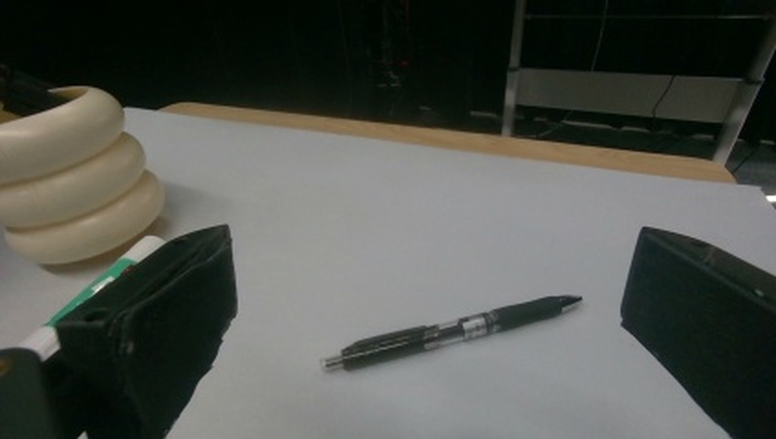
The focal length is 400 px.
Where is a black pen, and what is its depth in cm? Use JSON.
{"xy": [388, 346], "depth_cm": 20.5}
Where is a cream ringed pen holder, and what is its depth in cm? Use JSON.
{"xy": [81, 194], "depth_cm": 25.3}
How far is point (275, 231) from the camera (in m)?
0.31
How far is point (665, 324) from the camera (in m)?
0.08
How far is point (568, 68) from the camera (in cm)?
154.0
